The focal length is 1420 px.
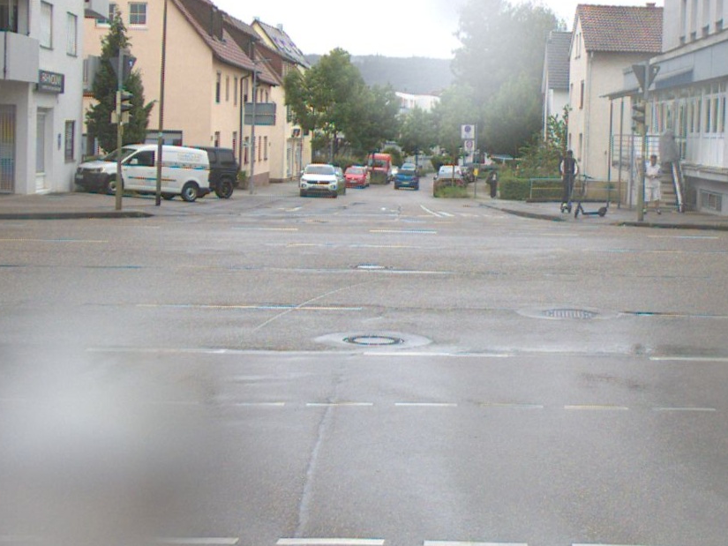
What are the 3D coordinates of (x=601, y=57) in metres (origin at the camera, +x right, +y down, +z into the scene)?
(12.80, -11.07, 75.98)

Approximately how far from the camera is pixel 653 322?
1723 centimetres

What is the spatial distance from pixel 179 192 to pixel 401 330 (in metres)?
34.7

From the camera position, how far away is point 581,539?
23.0 feet

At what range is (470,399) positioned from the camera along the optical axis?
12020 mm

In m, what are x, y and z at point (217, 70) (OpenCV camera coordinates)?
(-7.14, -9.48, 69.73)

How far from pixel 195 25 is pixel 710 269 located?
47.6 m

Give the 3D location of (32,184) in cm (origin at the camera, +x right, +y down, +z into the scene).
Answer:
(-991, -254, 4311)

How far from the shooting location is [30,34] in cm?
4227

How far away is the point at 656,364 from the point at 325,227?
1786 centimetres

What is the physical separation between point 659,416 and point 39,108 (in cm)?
3515

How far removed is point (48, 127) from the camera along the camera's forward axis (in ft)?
152

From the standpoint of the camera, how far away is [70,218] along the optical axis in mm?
35692

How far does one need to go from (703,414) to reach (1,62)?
3094cm

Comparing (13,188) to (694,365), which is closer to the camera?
(694,365)

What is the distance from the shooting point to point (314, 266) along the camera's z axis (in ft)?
77.4

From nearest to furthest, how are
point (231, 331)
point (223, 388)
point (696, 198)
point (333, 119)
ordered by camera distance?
point (223, 388) → point (231, 331) → point (696, 198) → point (333, 119)

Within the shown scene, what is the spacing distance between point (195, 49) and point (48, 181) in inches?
916

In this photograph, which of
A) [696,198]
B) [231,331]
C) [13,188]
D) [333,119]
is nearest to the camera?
[231,331]

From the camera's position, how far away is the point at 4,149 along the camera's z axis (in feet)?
140

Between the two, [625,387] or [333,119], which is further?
[333,119]

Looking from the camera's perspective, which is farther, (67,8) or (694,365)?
(67,8)

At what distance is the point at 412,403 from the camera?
11.8 m
